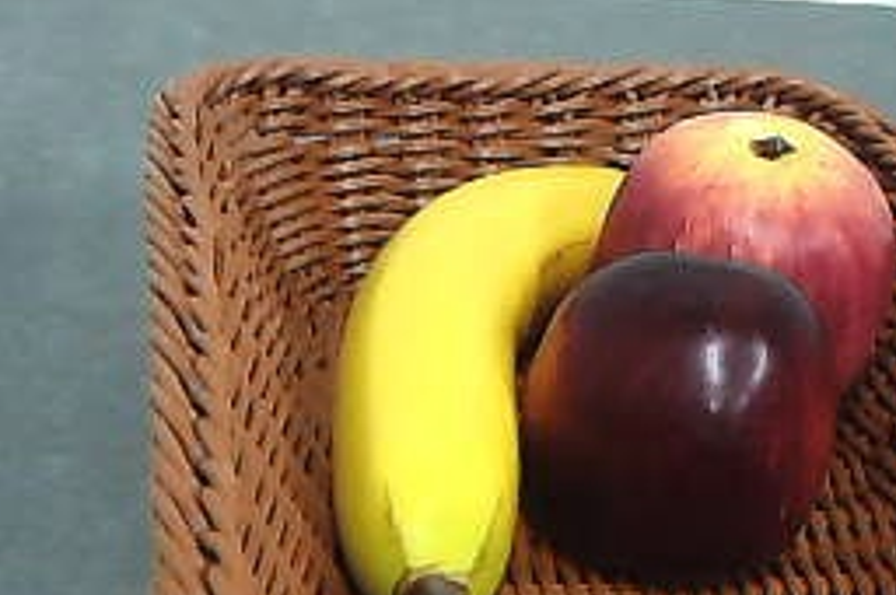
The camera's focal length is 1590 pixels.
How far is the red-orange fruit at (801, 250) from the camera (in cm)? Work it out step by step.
True size ≈ 6.6 cm
Opposite edges: (635, 158), (892, 301)
Size in pixels = √((892 - 635)² + (301 - 158)²) = 294 px
Distance = focal length × true size / size in pixels = 1590 × 6.6 / 294 = 35.7 cm
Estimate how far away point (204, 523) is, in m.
0.247
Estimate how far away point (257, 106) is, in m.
0.406
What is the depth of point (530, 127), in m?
0.429
